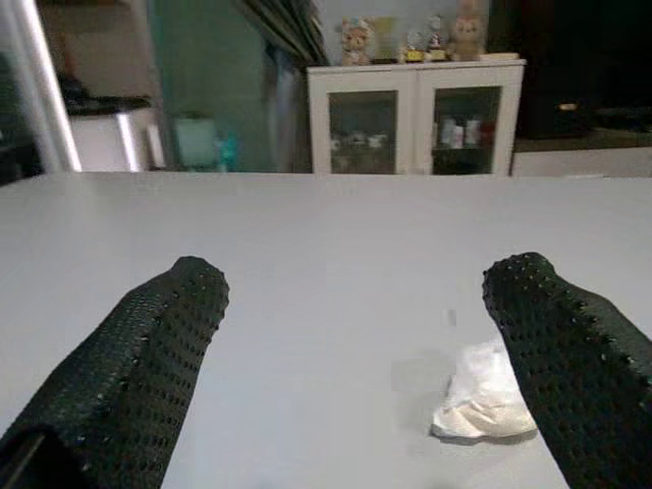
**Question:** Straight-line distance, the crumpled white tissue at [481, 400] to the spot at [316, 114], in inches?
**Answer:** My estimate is 41.0 inches.

**Question:** How much distance separates the camera from the crumpled white tissue at [481, 400], in inches?
**Answer:** The depth is 8.3 inches.

**Question:** Do you think the spot at [316, 114] or the spot at [503, 462] is closer to the camera?
**Answer:** Pretty sure it's the spot at [503, 462].

**Question:** how far the spot at [589, 357] from the spot at [386, 265]
In inches, please.
**Answer:** About 11.3 inches.

**Question:** Depth reading at the spot at [132, 462], in inches?
**Answer:** 2.5 inches or so.

**Question:** What's the distance from my viewpoint to the spot at [589, 357], in inches?
**Answer:** About 2.7 inches.

**Question:** At what distance from the camera does the spot at [386, 265] appear, in inches?
**Answer:** Around 14.0 inches.

